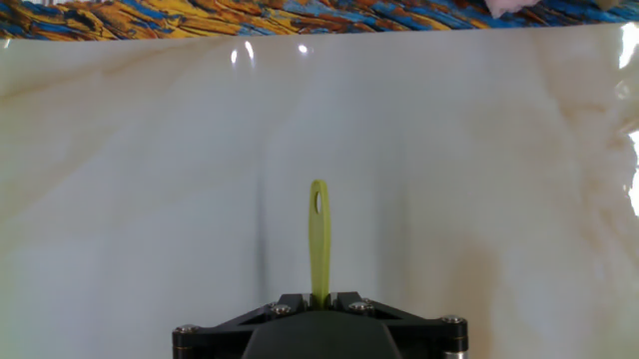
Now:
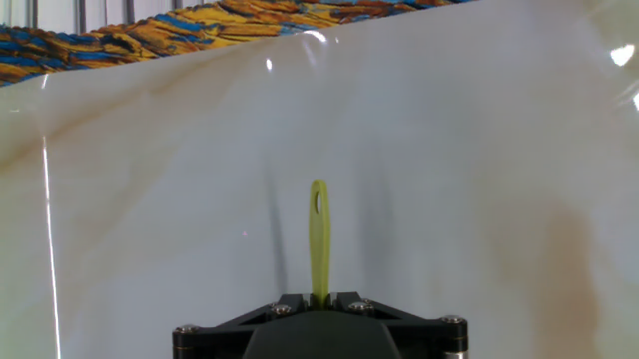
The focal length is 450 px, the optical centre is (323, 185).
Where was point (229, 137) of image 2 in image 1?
[171, 126]
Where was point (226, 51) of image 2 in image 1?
[183, 42]
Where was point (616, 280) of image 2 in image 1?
[516, 319]
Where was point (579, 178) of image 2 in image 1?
[499, 215]
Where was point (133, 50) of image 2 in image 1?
[94, 28]
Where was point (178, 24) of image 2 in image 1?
[142, 10]
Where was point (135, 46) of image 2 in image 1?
[97, 25]
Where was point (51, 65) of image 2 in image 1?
[11, 31]
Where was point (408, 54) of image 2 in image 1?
[359, 72]
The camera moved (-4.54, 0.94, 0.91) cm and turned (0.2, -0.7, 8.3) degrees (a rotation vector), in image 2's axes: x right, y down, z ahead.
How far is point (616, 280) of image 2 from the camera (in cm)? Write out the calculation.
Match in image 1: (516, 319)
Lens distortion: small
With the camera's turn undone = (516, 319) rotated by (-0.2, 0.7, -8.3) degrees = (540, 292)
Disparity in x = 540 - 616 = -76 px
Pixels from centre = 540 - 323 = 217 px
Depth = (focal length * move right - pixels from centre * move ahead) / disparity = (450 * (-4.54) - 217 * 0.91) / (-76) = (-2043 - 197.47) / (-76) = -2240.47 / (-76) = 29.5 cm
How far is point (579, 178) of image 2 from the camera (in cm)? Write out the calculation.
Match in image 1: (499, 215)
Lens distortion: small
With the camera's turn undone = (499, 215) rotated by (-0.2, 0.7, -8.3) degrees = (508, 190)
Disparity in x = 508 - 579 = -71 px
Pixels from centre = 508 - 323 = 185 px
Depth = (focal length * move right - pixels from centre * move ahead) / disparity = (450 * (-4.54) - 185 * 0.91) / (-71) = (-2043 - 168.35) / (-71) = -2211.35 / (-71) = 31.1 cm
